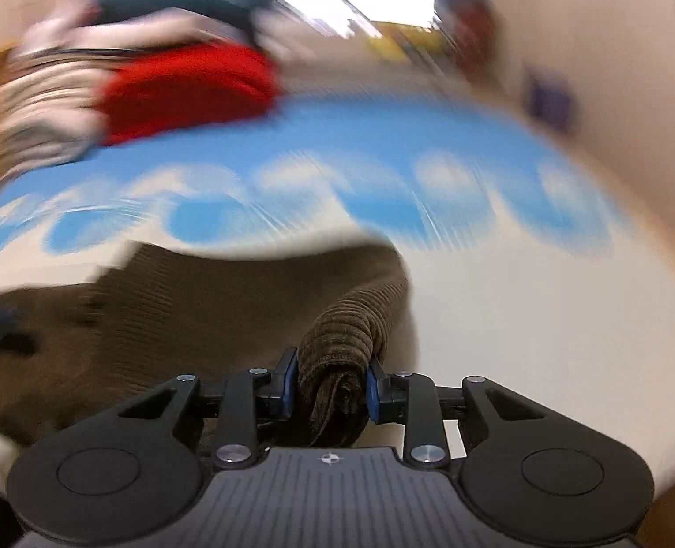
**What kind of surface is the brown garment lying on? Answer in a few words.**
A blue and white sheet

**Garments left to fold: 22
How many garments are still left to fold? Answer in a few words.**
22 garments

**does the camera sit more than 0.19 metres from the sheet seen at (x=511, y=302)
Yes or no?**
yes

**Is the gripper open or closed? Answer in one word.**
Closed

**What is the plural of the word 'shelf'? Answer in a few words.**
Shelves

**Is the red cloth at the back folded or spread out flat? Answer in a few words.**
It is folded

